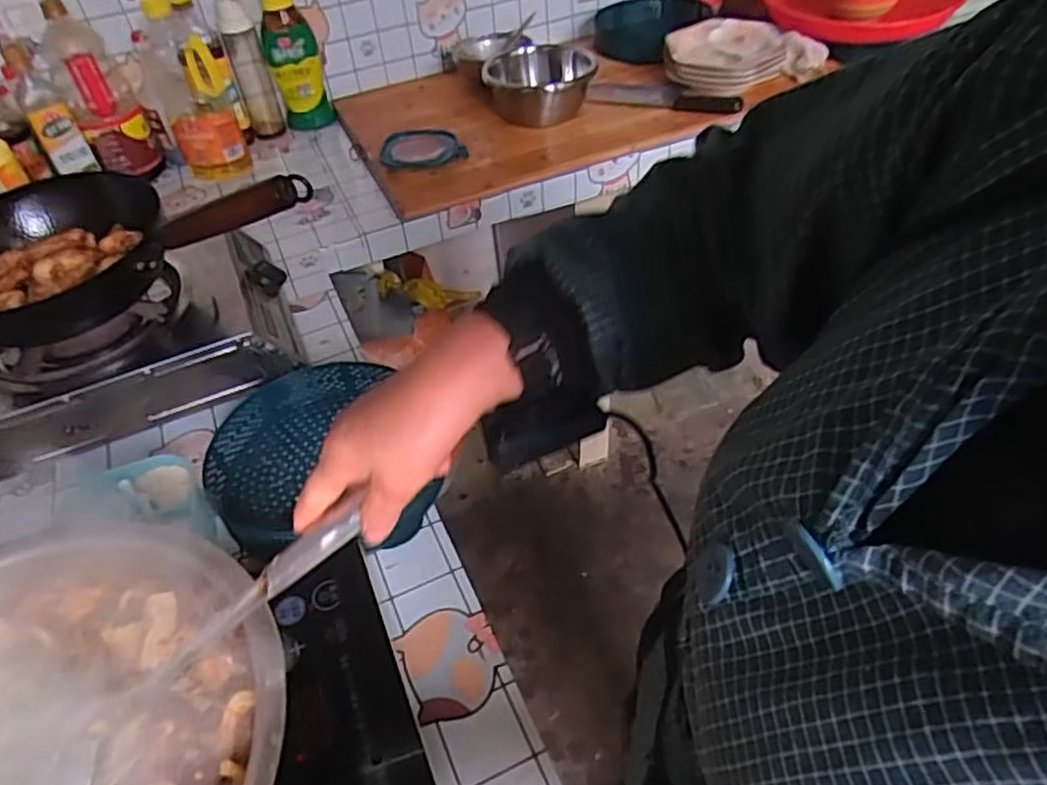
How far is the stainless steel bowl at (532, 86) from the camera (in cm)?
123.3
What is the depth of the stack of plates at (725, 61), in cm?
127.0
